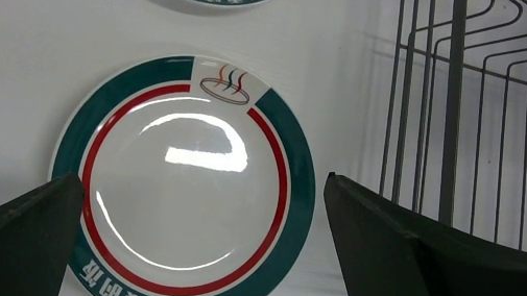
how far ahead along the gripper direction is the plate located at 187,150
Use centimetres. Estimated 11.2 centimetres.
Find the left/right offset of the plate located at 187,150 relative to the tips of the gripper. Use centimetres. About 1.7 centimetres to the left.
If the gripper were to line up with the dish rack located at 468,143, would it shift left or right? Hmm, right.
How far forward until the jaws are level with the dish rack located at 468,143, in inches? 6.6 inches or so.
